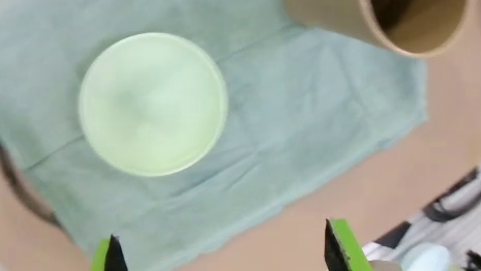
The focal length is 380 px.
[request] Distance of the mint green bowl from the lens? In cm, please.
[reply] It's roughly 33.0 centimeters from the lens.
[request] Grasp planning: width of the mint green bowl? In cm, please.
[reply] Somewhere near 12.2 centimeters.
